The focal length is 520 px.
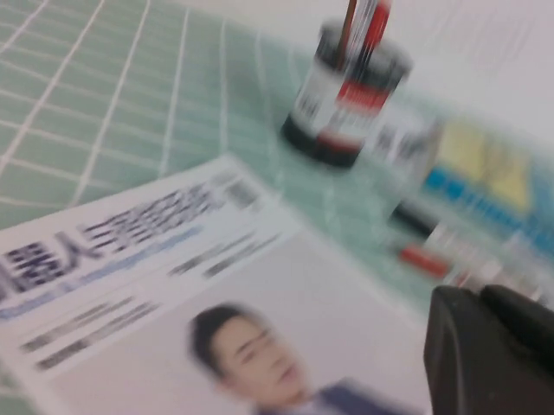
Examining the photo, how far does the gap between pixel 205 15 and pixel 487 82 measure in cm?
45.6

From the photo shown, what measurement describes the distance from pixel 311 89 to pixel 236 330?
28.5cm

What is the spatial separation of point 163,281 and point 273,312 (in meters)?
0.070

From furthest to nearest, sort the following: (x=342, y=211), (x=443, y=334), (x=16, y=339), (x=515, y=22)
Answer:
(x=515, y=22) → (x=342, y=211) → (x=16, y=339) → (x=443, y=334)

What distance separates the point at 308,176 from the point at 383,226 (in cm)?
8.4

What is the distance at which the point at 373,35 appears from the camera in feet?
1.604

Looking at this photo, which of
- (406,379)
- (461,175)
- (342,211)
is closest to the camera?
(406,379)

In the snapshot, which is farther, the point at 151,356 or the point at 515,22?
the point at 515,22

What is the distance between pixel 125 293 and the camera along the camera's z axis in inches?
11.51

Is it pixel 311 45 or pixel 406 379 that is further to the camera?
pixel 311 45

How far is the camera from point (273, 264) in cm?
36.1

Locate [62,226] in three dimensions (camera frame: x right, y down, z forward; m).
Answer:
(-0.128, 0.008, 0.315)

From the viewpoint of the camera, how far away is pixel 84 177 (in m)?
0.368

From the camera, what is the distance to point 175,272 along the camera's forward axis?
1.048 ft

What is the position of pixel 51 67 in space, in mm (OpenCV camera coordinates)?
(-205, -131, 480)

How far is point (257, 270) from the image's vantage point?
13.79 inches

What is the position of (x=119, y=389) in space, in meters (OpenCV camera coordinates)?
(-0.074, 0.082, 0.245)

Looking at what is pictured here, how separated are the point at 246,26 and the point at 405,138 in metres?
0.298

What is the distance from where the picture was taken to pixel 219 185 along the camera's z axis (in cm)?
40.9

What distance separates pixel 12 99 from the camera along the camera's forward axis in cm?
41.3

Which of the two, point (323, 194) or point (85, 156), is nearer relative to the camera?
point (85, 156)

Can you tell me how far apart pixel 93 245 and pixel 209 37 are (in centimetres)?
47.7

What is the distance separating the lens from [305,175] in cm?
49.5
